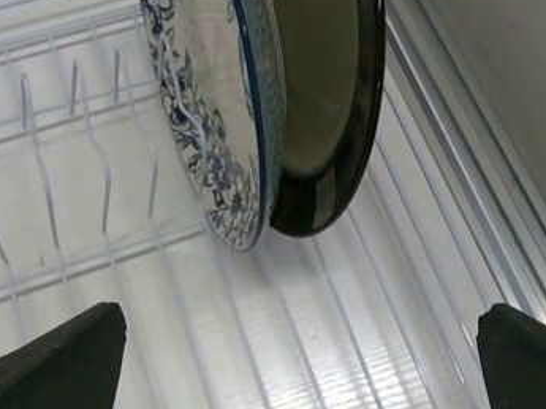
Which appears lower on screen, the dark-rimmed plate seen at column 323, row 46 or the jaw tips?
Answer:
the jaw tips
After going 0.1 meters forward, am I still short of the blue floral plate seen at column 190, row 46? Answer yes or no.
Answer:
yes
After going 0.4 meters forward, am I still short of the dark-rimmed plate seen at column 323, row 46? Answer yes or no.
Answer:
no
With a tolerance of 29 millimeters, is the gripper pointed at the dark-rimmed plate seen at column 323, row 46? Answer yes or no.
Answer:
no
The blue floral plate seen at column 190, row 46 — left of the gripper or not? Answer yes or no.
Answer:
yes
